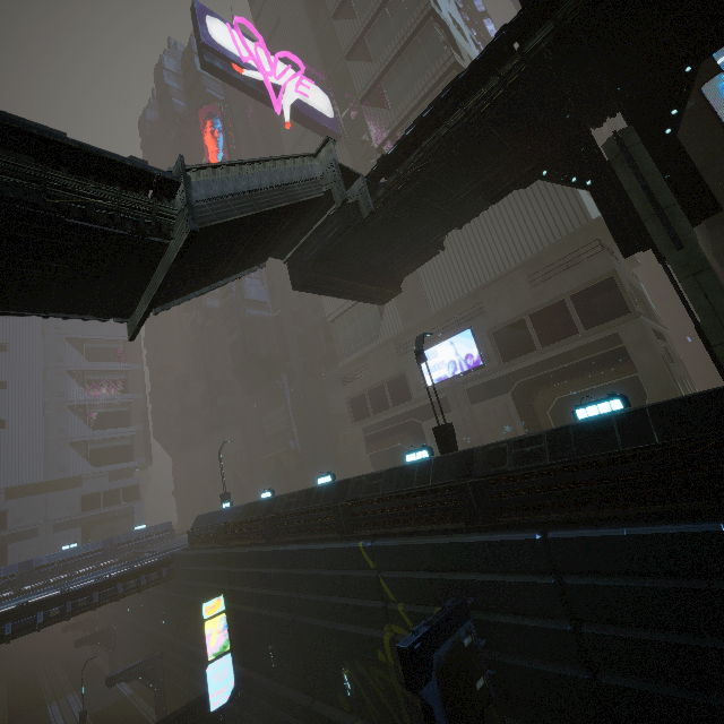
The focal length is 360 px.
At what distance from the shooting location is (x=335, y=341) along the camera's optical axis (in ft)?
138

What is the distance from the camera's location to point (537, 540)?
8484 millimetres

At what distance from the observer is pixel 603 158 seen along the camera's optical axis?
1073 centimetres

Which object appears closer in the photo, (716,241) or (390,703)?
(390,703)

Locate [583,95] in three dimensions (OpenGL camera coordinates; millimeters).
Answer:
(6668, 8032, -10914)

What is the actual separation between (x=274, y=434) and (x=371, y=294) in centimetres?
3158

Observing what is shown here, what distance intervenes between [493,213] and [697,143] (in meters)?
11.7

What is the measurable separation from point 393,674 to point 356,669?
1.90 m

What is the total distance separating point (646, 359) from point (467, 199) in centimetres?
1338

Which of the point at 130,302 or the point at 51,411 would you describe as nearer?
the point at 130,302

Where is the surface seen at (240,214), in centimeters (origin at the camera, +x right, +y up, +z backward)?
(-322, 391, -958)

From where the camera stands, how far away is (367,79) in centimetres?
3438

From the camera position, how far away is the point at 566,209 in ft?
72.1

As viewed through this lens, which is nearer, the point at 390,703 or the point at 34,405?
the point at 390,703

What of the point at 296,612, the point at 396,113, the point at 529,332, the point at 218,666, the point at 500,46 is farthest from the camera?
the point at 396,113

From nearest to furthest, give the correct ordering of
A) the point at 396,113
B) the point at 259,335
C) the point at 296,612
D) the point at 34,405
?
1. the point at 296,612
2. the point at 396,113
3. the point at 259,335
4. the point at 34,405

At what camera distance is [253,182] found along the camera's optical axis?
1052cm

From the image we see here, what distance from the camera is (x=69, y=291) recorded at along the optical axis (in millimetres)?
8805

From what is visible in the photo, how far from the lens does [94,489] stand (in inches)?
2233

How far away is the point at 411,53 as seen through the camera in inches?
1235

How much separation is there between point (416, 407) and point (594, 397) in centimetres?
1275

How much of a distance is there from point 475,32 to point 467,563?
229ft

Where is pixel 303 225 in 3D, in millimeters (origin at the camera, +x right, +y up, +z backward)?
(-2364, 5531, -14688)
